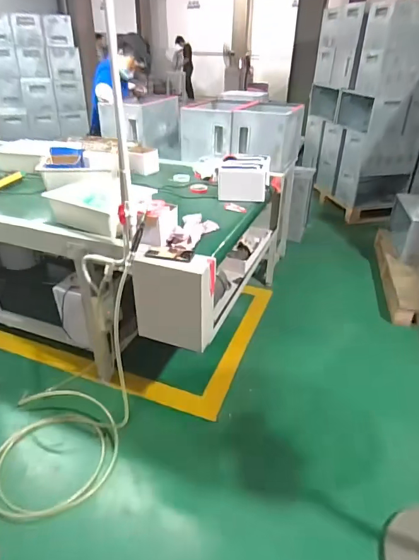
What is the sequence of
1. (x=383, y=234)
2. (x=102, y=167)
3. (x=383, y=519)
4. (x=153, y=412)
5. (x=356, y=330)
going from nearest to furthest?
(x=383, y=519)
(x=153, y=412)
(x=102, y=167)
(x=356, y=330)
(x=383, y=234)

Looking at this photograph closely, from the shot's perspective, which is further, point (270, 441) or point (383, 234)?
point (383, 234)

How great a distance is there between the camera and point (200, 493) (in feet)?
4.78

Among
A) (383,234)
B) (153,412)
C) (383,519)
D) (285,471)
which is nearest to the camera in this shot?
(383,519)

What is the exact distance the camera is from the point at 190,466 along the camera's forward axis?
1.54 meters

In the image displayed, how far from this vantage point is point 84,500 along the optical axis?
1379 millimetres

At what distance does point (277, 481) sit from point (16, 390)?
119.8 centimetres

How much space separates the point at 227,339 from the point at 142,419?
0.62m

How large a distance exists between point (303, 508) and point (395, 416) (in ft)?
1.56

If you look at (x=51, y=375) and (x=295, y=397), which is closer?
(x=295, y=397)

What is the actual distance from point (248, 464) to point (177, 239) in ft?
3.02

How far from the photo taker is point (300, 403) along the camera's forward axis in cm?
162.2

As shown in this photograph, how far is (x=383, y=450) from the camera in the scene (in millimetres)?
1452

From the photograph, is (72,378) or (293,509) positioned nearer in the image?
(293,509)

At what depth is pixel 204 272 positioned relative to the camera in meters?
1.21

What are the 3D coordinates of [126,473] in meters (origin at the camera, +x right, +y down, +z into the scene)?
(-0.320, 0.746, 1.484)

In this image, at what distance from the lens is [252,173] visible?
1.68 m

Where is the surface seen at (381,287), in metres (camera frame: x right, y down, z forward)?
(1.158, 0.049, 2.591)

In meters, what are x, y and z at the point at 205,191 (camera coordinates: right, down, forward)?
(-0.020, -0.429, 1.860)

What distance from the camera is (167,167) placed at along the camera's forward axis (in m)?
2.10

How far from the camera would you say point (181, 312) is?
4.266 feet

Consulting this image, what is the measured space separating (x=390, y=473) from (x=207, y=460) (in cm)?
70.0

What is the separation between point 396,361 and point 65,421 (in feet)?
4.63
